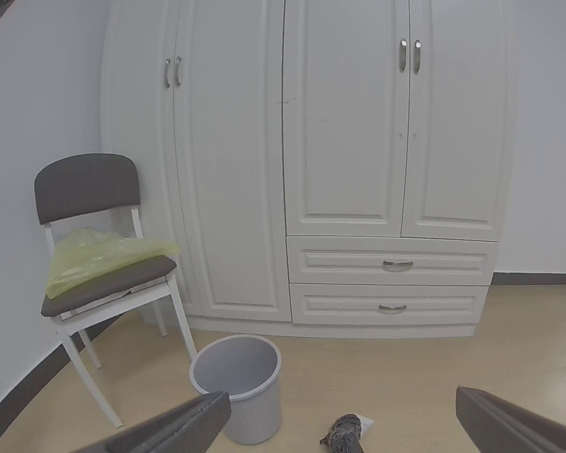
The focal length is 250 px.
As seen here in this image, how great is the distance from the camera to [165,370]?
82.9 cm

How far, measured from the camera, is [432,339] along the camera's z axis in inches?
33.06

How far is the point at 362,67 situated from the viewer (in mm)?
694

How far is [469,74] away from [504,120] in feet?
0.63

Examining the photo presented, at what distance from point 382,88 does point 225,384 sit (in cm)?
100.7

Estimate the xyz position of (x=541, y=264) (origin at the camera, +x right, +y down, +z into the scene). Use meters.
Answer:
(1.706, 0.184, 1.087)

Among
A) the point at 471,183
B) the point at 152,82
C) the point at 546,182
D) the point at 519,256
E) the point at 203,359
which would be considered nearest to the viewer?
the point at 203,359

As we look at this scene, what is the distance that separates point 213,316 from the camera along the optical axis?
1048 mm

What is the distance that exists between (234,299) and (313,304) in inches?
12.92

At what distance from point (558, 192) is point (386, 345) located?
1.49 meters

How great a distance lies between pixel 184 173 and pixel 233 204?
22.0 centimetres

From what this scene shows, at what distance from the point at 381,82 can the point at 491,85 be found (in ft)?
1.23

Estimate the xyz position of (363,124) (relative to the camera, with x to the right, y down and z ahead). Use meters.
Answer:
(0.238, -0.325, 0.736)

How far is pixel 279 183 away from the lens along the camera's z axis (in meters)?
0.84

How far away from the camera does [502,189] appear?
65.2 centimetres

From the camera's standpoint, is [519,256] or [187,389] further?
[519,256]

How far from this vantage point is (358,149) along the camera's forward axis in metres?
0.76

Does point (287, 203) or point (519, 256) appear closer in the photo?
point (287, 203)

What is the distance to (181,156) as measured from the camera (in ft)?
2.95

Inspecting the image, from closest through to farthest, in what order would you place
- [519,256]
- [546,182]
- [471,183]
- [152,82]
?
[471,183] < [152,82] < [546,182] < [519,256]

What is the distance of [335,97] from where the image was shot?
73.6 cm

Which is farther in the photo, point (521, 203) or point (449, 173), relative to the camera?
point (521, 203)

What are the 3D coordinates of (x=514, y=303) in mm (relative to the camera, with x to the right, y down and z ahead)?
(1295, 398, 972)
